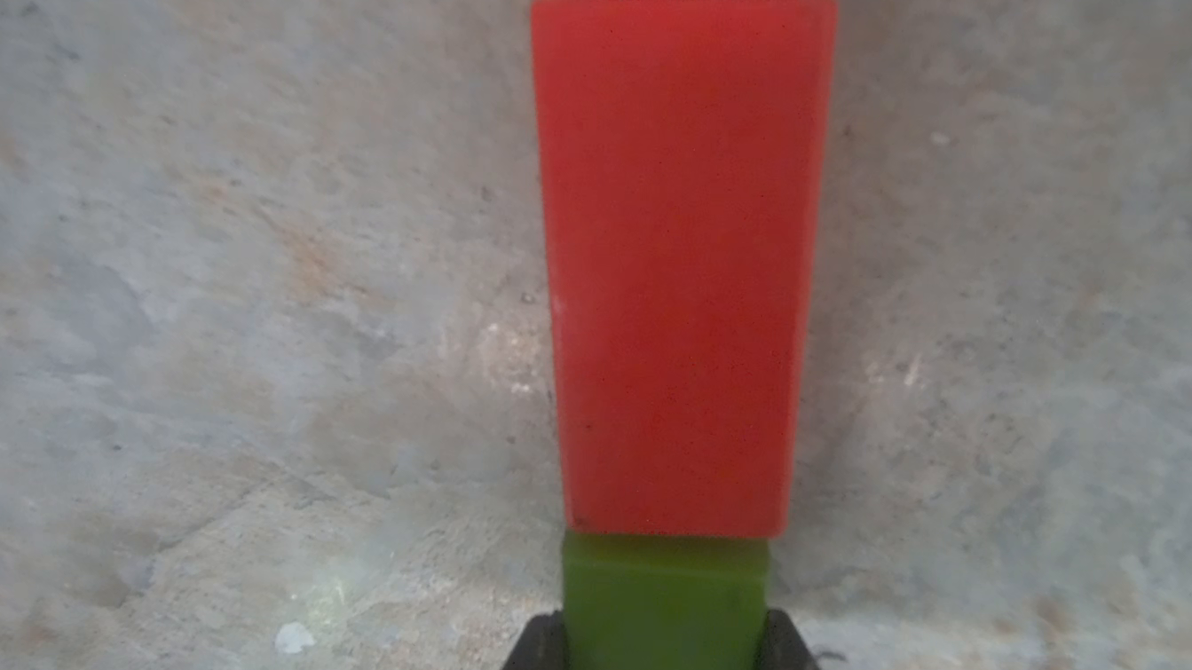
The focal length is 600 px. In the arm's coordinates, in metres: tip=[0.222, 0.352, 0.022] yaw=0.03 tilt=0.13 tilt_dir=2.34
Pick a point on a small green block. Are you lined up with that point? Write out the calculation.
Small green block: pixel (658, 589)
Where the gripper would land: (661, 631)
Error right in the image ~ 0.000 m
Error up in the image ~ 0.013 m
Image right, in the arm's axes = (cos(yaw), sin(yaw)) = (cos(0.03), sin(0.03)) = (1.000, 0.030)
Image up, in the arm's axes = (-sin(yaw), cos(yaw)) = (-0.030, 1.000)
Move = error right * image right + error up * image up = 0.000 * (1.000, 0.030) + 0.013 * (-0.030, 1.000) = (0.000, 0.013) m
Goal = tip + move = (0.222, 0.352) + (0.000, 0.013) = (0.222, 0.365) m
Length of the move = sqrt(0.000**2 + 0.013**2) = 0.013 m
Lined up (within 0.02 m)? 0.013 < 0.02, so yes
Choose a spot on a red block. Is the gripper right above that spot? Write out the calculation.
Red block: pixel (679, 268)
Where the gripper would land: (661, 631)
Error right in the image ~ 0.003 m
Error up in the image ~ 0.060 m
Image right, in the arm's axes = (cos(yaw), sin(yaw)) = (cos(0.03), sin(0.03)) = (1.000, 0.030)
Image up, in the arm's axes = (-sin(yaw), cos(yaw)) = (-0.030, 1.000)
Move = error right * image right + error up * image up = 0.003 * (1.000, 0.030) + 0.060 * (-0.030, 1.000) = (0.001, 0.060) m
Goal = tip + move = (0.222, 0.352) + (0.001, 0.060) = (0.223, 0.412) m
Length of the move = sqrt(0.001**2 + 0.060**2) = 0.060 m
Lined up (within 0.02 m)? 0.060 >= 0.02, so no
